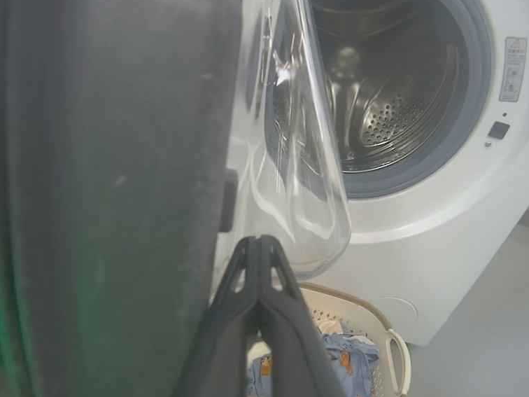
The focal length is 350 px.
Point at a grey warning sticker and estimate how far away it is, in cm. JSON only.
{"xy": [517, 43], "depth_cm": 41.8}
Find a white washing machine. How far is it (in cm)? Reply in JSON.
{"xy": [483, 36], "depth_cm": 42.0}
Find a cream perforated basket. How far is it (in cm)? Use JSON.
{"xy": [334, 305], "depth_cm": 59.4}
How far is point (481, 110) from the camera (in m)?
0.47
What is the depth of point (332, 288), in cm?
62.1
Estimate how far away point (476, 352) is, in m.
0.70
